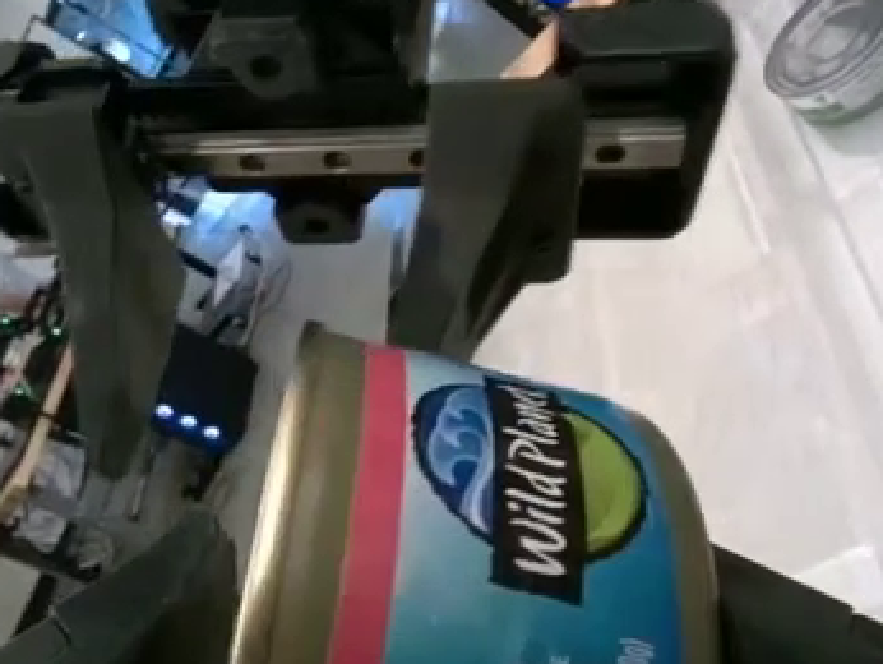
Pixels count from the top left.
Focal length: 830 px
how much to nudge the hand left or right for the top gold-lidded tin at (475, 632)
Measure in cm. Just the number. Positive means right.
0.2
